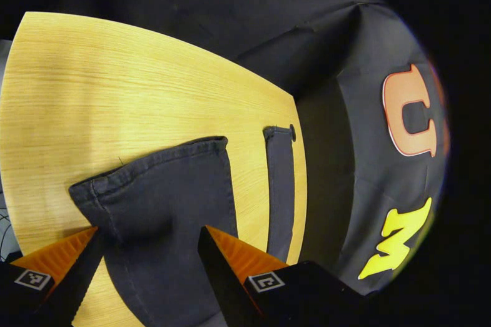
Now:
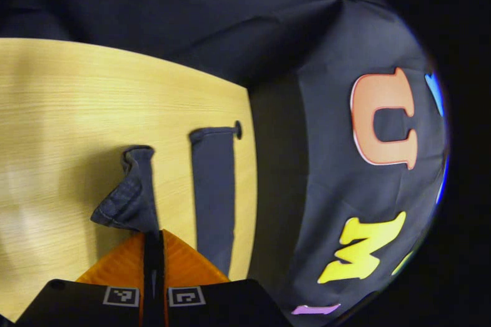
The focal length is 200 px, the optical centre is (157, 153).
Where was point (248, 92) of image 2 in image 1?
[294, 99]
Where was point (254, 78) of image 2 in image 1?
[299, 86]
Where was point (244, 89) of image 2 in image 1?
[291, 97]
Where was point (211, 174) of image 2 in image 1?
[278, 169]
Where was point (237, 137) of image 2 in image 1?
[293, 139]
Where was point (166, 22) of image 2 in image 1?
[217, 34]
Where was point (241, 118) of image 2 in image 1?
[293, 122]
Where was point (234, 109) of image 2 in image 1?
[287, 113]
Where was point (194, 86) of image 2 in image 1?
[259, 89]
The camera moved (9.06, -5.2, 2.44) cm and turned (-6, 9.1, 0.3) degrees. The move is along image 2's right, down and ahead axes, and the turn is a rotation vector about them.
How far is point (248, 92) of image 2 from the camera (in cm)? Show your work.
Match in image 1: (294, 99)
Lens distortion: too large to triangulate
Estimated depth ≈ 58.7 cm
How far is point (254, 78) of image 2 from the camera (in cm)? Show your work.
Match in image 1: (299, 86)
Lens distortion: too large to triangulate
Estimated depth ≈ 53.2 cm
